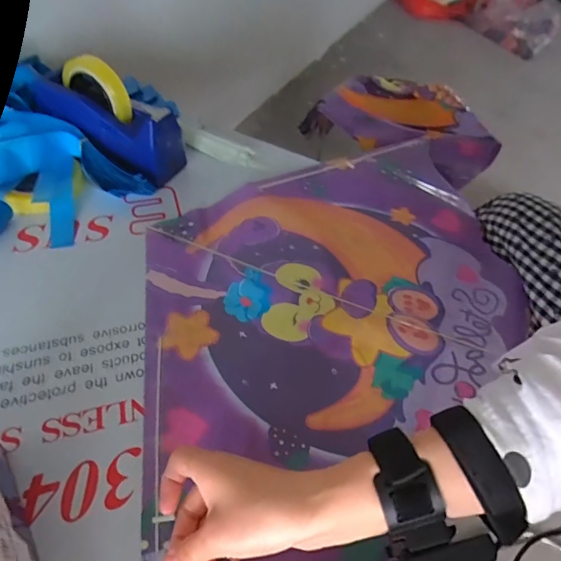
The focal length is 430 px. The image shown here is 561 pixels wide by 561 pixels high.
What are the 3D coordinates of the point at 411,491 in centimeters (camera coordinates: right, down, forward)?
(7.7, 12.4, 25.5)

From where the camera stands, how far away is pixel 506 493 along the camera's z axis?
0.244m

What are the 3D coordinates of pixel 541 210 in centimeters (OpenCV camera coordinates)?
(34.6, -9.3, 57.4)

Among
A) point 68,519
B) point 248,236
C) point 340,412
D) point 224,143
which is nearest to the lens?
point 68,519

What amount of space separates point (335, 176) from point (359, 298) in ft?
0.806

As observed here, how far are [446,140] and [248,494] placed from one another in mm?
789

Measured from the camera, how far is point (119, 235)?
564 millimetres

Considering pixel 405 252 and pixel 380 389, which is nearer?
pixel 380 389

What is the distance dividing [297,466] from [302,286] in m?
0.207

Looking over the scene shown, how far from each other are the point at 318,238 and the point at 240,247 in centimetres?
10.5

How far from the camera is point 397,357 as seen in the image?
1.530 feet

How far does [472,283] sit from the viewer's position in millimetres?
549

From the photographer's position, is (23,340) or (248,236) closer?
(23,340)

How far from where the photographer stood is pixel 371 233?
596mm

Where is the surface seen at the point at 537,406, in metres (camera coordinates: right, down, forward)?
(0.149, 0.073, 0.251)

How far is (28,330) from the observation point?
45.8cm

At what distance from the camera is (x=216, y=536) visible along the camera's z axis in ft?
0.876

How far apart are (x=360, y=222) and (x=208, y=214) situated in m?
0.210

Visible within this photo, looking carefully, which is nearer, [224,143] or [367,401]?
[367,401]

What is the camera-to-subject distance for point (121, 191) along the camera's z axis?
1.956 ft

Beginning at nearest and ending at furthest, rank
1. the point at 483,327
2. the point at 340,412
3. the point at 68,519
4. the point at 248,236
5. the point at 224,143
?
the point at 68,519 < the point at 340,412 < the point at 483,327 < the point at 248,236 < the point at 224,143

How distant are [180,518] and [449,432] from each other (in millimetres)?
204

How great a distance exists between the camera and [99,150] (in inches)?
23.55
